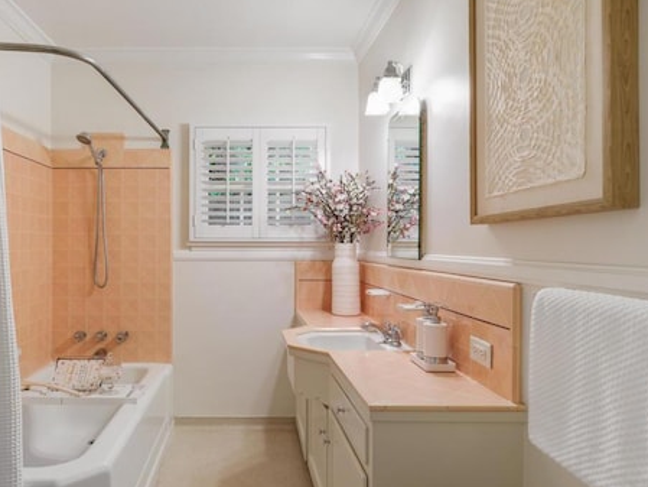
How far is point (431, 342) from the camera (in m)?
1.494
